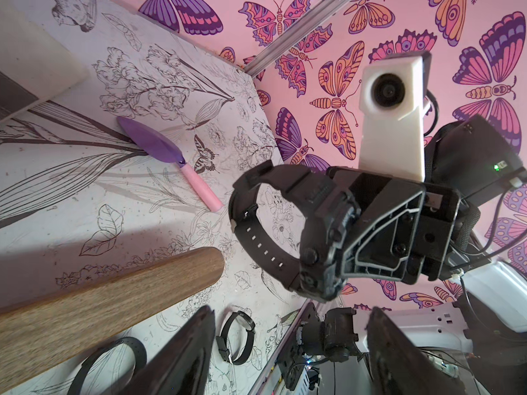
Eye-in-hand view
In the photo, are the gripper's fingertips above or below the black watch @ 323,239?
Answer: below
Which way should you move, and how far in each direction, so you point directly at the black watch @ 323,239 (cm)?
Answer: right 1.4 cm / up 2.5 cm
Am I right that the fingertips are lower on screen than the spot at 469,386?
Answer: no
